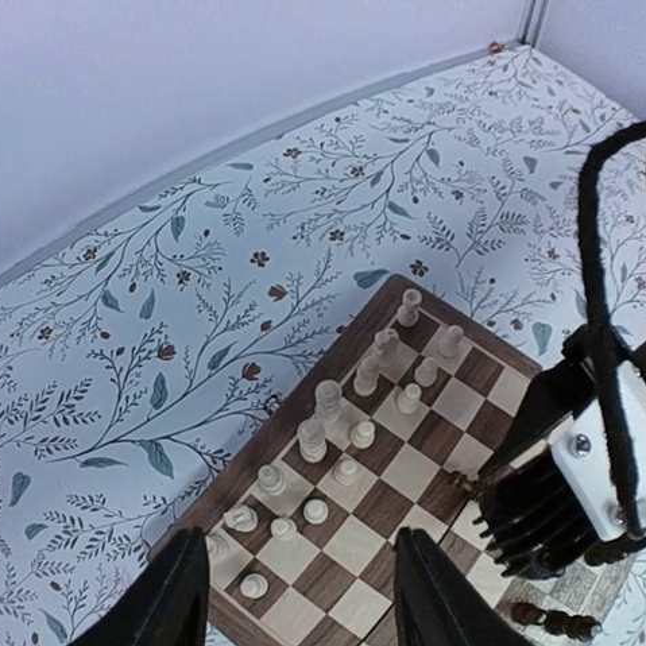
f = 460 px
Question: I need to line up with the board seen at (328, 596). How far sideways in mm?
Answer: right by 17

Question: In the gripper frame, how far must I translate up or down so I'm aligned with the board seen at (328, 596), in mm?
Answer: down by 179

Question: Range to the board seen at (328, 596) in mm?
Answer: 252

